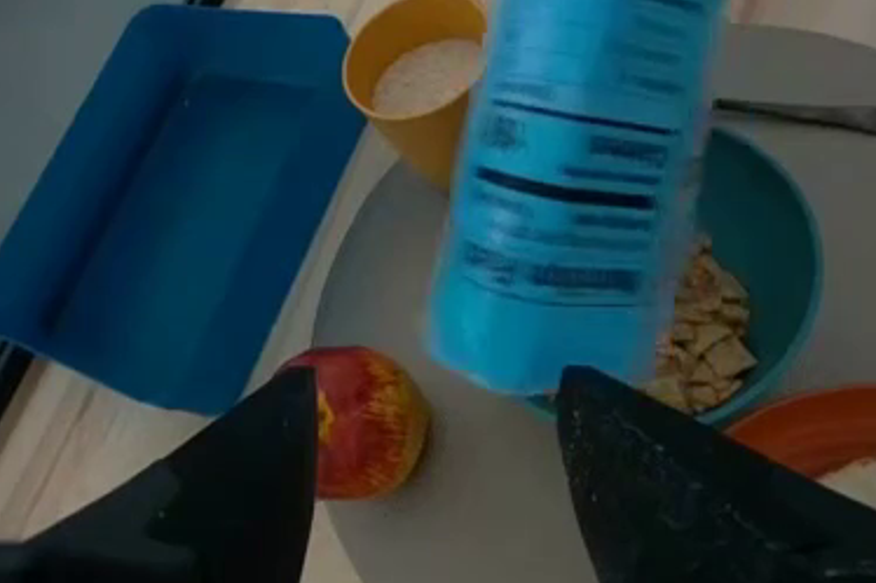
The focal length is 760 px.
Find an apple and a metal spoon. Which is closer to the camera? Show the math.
Apple: pixel (364, 420), depth ≈ 33.0 cm
Metal spoon: pixel (844, 122), depth ≈ 38.3 cm
Comparison: 33.0 < 38.3
Answer: apple
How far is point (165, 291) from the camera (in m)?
0.510
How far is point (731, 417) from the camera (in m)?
0.320
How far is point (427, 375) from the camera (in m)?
0.410
